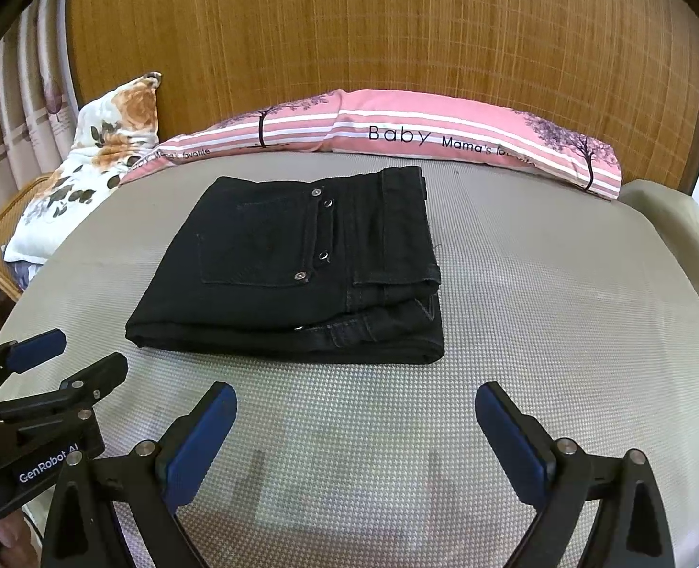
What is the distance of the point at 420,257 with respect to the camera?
0.197m

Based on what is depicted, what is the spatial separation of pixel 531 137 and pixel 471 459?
481 millimetres

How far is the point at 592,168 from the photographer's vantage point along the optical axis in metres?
0.361

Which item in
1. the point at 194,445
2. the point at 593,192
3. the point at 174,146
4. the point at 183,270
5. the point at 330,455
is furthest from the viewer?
the point at 174,146

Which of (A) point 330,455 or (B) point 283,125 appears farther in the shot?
(B) point 283,125

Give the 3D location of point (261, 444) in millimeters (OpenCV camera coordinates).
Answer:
(-56, 101, 161)

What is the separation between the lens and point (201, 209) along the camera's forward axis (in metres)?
0.295

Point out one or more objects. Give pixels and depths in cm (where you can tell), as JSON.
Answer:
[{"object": "pale cloth", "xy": [670, 225]}, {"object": "pants", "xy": [301, 268], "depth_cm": 22.7}]

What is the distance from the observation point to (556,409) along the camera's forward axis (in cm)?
16.0

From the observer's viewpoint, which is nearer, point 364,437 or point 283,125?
point 364,437

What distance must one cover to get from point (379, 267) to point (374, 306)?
0.095 ft

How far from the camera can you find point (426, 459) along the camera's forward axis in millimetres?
151

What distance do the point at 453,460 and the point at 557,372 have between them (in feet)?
0.362

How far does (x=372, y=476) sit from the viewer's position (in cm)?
14.6

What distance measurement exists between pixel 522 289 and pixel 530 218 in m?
0.144

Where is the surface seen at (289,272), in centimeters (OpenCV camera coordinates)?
(-4.6, -0.9, 22.5)

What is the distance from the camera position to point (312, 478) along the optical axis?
14.6 cm

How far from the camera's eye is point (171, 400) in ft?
0.596
